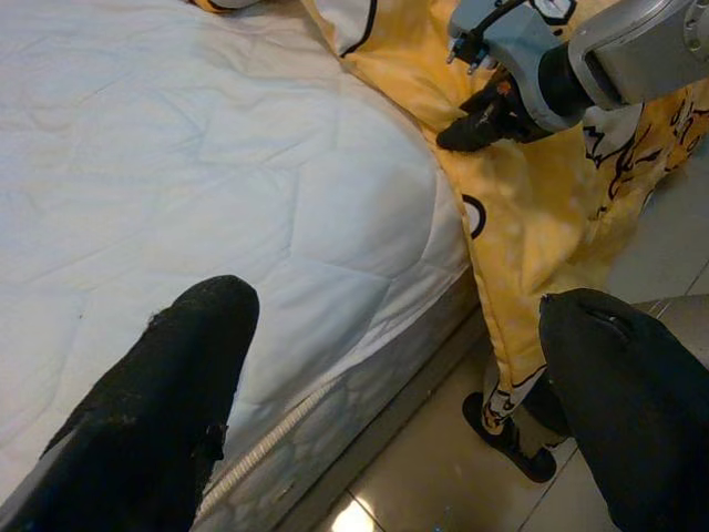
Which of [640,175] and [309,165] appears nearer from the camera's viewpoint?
[309,165]

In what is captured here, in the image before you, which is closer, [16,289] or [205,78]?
[16,289]

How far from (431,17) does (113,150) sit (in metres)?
0.307

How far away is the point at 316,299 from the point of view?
34.5 centimetres

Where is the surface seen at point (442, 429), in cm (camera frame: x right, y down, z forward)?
(15.5, 29.3, 83.2)

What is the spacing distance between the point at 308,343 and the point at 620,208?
44.8 cm

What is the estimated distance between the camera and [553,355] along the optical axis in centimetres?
9.3

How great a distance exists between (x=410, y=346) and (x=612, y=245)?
0.305m

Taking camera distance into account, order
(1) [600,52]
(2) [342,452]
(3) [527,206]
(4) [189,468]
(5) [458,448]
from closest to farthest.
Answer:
(4) [189,468] → (1) [600,52] → (3) [527,206] → (2) [342,452] → (5) [458,448]

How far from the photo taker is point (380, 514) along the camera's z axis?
0.784 meters

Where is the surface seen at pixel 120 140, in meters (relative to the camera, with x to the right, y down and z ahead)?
(-0.215, -0.118, 0.403)

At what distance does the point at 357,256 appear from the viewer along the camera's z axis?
0.359 metres

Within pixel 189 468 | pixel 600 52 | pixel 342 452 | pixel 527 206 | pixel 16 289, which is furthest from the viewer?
pixel 342 452

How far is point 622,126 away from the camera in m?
0.471

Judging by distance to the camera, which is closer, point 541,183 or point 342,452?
point 541,183

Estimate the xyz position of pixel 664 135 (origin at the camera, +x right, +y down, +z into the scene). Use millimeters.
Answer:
(377, -167, 552)

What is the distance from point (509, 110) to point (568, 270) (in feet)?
0.700

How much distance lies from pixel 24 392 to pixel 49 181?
18.7 centimetres

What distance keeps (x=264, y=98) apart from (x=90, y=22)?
0.835ft

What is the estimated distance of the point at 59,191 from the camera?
379 mm

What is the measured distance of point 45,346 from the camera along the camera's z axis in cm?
31.1

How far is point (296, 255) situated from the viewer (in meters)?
0.348

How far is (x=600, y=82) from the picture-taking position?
26.6cm
